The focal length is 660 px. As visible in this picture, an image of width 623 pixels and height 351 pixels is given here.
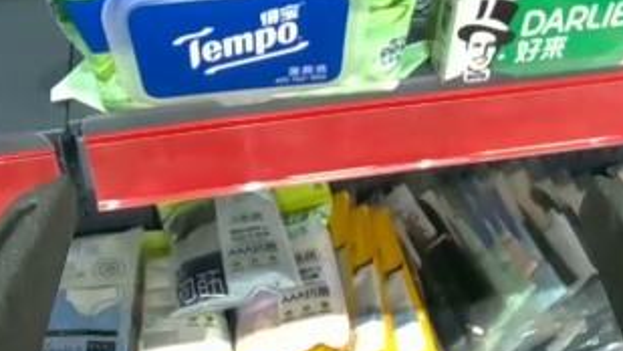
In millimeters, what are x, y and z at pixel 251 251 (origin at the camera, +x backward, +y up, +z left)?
(-660, -76, 63)

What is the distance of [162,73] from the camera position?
1.006 ft

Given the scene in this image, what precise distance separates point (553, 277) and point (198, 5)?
526 millimetres

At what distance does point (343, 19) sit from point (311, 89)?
4.1 cm

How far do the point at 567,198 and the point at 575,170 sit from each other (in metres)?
0.051

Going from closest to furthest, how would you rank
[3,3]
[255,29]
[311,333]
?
[255,29] < [3,3] < [311,333]

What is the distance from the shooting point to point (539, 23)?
341 millimetres

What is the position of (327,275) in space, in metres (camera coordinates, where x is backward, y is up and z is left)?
(-0.663, -0.101, -0.014)

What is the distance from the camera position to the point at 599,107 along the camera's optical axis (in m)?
0.372

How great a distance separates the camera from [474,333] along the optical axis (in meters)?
0.652

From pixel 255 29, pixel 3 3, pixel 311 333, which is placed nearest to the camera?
pixel 255 29

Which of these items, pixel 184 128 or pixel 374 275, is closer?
pixel 184 128

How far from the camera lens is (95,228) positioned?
737 mm

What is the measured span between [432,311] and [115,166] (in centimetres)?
42.9

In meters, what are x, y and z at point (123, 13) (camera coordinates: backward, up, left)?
(-0.280, 0.068, 0.080)

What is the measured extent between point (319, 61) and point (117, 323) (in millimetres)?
445

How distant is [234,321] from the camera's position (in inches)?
26.50

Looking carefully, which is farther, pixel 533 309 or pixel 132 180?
pixel 533 309

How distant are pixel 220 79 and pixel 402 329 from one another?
0.407 metres

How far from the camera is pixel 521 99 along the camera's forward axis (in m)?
0.361

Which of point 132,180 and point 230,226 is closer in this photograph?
point 132,180

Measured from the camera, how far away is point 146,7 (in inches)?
10.98

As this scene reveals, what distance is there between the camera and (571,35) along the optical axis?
350 mm
